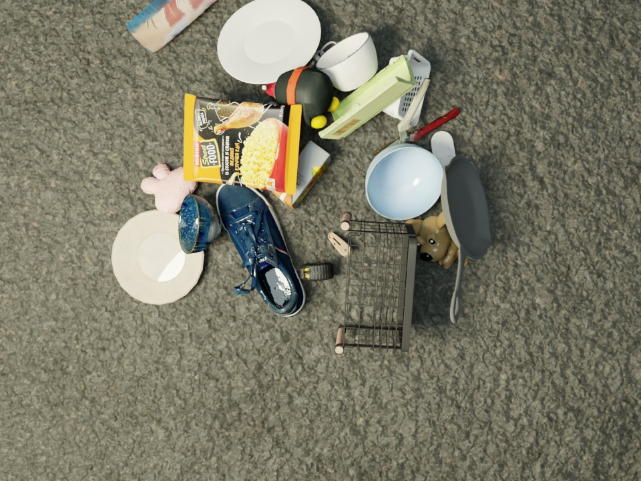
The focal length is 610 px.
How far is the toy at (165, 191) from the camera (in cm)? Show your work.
Edges: (143, 178), (177, 212)
Actual size ≈ 9.5 cm
Size in pixels = √((177 - 143)² + (212 - 178)²) = 48 px
Depth = focal length · actual size / size in pixels = 610 · 9.5 / 48 = 120.7 cm
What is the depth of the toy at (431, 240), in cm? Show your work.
Edges: (424, 218), (446, 269)
Actual size ≈ 10.6 cm
Size in pixels = √((446 - 424)² + (269 - 218)²) = 56 px
Depth = focal length · actual size / size in pixels = 610 · 10.6 / 56 = 115.5 cm
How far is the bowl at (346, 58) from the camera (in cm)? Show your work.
Edges: (321, 70), (369, 34)
Actual size ≈ 11.3 cm
Size in pixels = √((369 - 321)² + (70 - 34)²) = 60 px
Depth = focal length · actual size / size in pixels = 610 · 11.3 / 60 = 114.9 cm
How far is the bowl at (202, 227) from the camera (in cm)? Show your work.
Edges: (193, 194), (193, 253)
Actual size ≈ 11.1 cm
Size in pixels = 253 - 194 = 59 px
Depth = focal length · actual size / size in pixels = 610 · 11.1 / 59 = 114.8 cm
